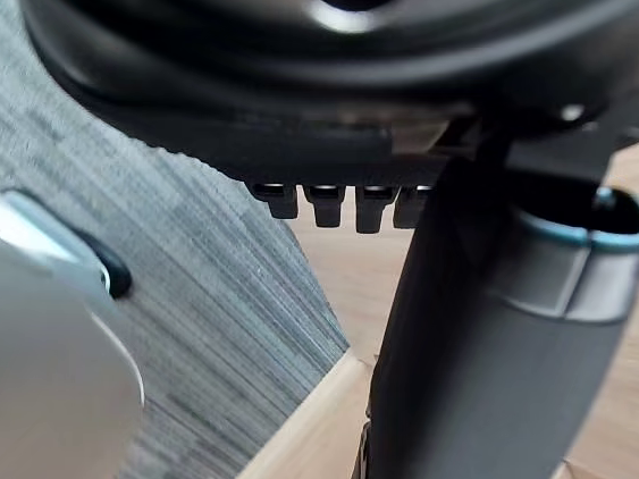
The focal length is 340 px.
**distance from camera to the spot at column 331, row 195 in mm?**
121 mm.

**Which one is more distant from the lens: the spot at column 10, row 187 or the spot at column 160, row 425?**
The spot at column 160, row 425.

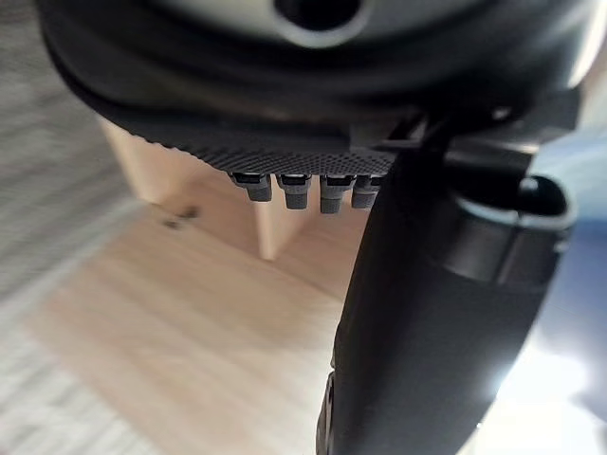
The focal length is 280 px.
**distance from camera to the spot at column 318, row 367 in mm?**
561 mm.

